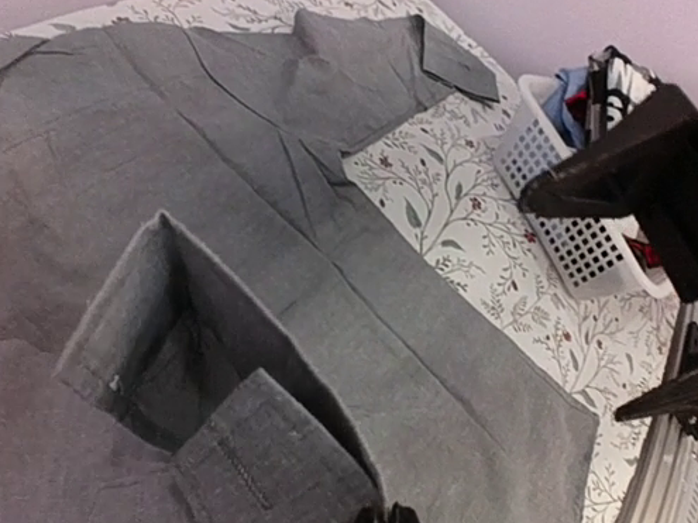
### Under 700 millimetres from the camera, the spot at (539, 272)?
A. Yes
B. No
A

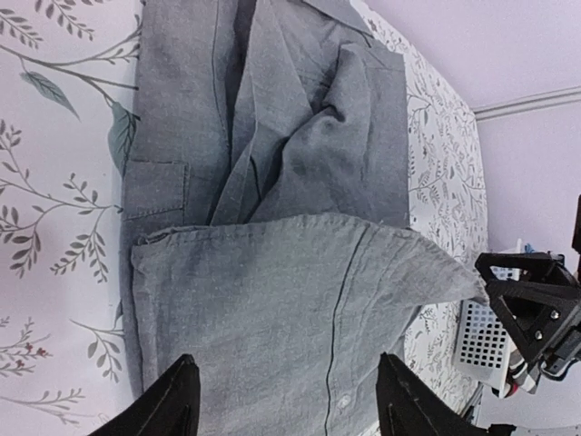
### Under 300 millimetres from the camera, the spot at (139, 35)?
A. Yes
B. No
A

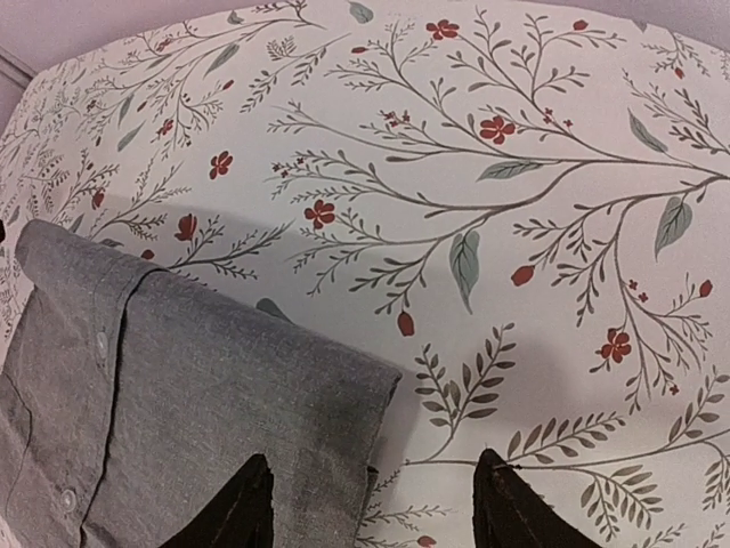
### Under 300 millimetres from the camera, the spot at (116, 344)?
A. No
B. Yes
B

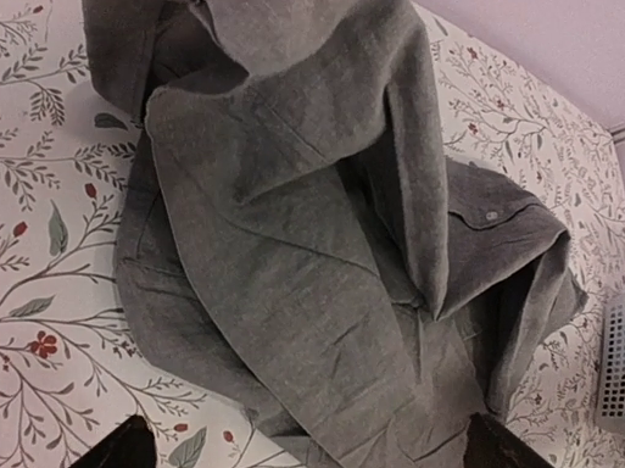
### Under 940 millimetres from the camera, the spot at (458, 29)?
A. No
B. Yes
B

